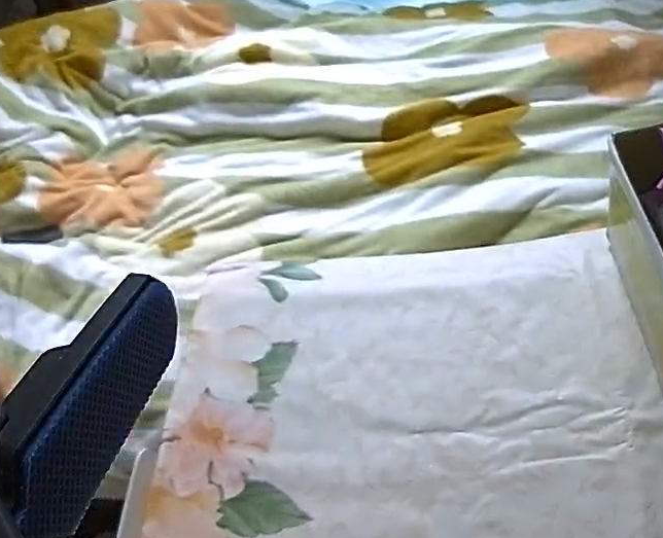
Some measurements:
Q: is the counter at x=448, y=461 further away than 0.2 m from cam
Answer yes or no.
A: yes
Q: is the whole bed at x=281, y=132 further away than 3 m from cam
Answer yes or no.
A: no
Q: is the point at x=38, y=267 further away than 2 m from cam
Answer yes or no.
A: no
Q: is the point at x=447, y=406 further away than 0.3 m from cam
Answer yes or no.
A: yes
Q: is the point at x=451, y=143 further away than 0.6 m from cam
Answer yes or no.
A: yes
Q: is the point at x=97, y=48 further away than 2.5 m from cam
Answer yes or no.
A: no
